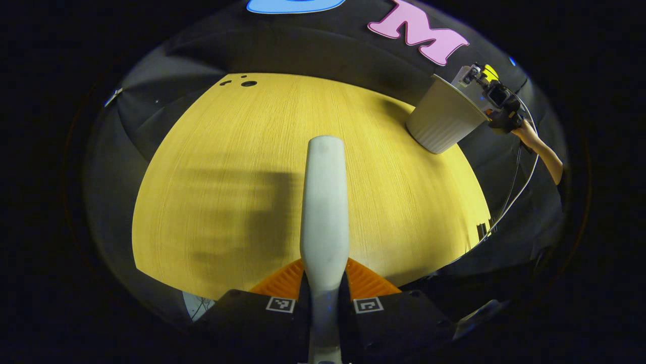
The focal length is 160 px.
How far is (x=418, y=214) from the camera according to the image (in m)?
0.305

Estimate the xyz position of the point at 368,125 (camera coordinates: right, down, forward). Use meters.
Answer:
(0.131, -0.193, 0.415)

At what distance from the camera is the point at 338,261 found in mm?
101

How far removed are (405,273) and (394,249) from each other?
6.3 centimetres

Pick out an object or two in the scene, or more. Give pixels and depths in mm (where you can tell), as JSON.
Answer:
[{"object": "bin", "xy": [444, 118], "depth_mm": 319}, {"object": "yellow desktop", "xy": [226, 167], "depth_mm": 253}, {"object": "cable", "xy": [522, 189]}]

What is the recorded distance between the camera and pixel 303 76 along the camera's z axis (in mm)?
496

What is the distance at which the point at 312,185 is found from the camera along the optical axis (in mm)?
125

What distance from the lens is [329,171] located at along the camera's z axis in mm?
129

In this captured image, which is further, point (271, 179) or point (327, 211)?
point (271, 179)

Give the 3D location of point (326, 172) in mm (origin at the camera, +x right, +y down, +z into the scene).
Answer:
(3, -12, 129)

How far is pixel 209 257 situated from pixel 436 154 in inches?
26.57

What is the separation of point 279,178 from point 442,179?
45.5 cm

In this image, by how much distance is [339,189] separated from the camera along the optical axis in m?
0.125

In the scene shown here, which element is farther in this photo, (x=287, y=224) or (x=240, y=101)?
(x=240, y=101)

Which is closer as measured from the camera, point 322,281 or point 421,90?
point 322,281

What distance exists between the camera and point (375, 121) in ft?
1.435

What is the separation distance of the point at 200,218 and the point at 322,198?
0.216 meters

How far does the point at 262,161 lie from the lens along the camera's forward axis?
277 mm
